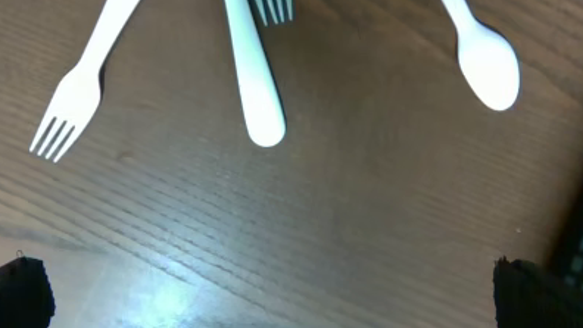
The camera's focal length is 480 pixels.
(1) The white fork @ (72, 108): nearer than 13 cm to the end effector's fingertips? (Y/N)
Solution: N
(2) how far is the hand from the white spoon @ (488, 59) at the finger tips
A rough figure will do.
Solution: ~24 cm
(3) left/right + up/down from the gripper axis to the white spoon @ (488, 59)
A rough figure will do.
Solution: 13 cm right; 2 cm down
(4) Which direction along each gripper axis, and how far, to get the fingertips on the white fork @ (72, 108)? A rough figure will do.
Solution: 12 cm left; 5 cm down; 19 cm forward
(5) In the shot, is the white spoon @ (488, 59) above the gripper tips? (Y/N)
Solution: Y
